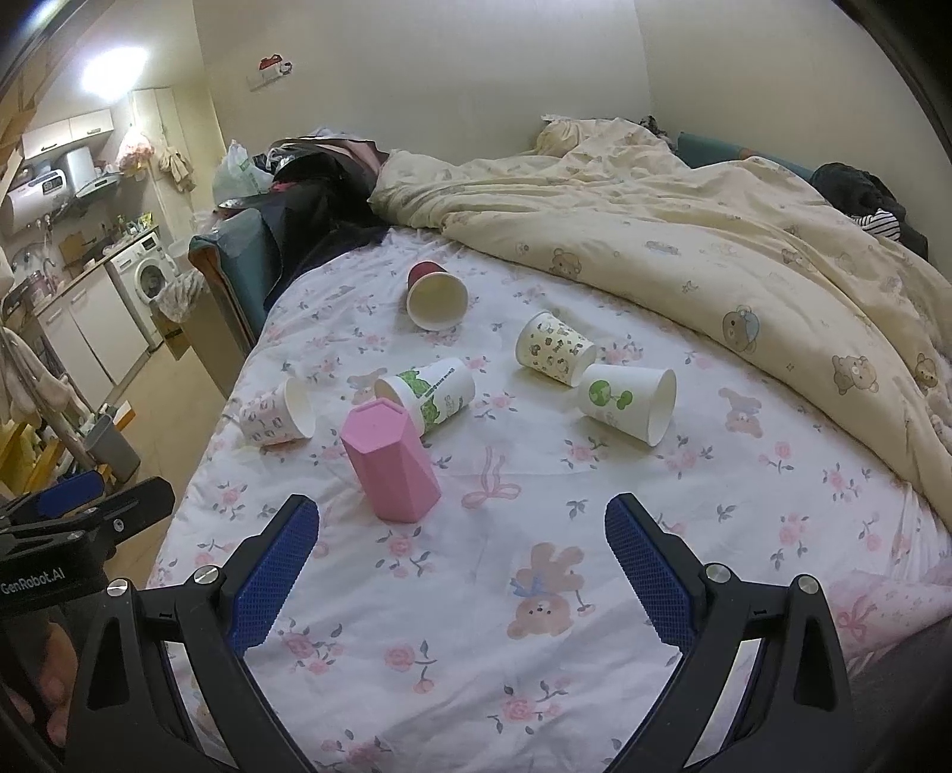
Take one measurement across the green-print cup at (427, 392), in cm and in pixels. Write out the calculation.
Physical size: about 5.9 cm
Edge pixels: (413, 367), (444, 421)
Apparent size = sqrt((444 - 413)^2 + (421 - 367)^2) = 62 px
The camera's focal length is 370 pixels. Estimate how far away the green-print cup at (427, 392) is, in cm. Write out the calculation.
Depth = focal length * physical size / apparent size = 370 * 5.9 / 62 = 35.2 cm
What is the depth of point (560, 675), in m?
0.176
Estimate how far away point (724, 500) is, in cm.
24.1
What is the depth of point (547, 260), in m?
0.554
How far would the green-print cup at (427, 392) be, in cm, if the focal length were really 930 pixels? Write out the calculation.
Depth = focal length * physical size / apparent size = 930 * 5.9 / 62 = 88.5 cm
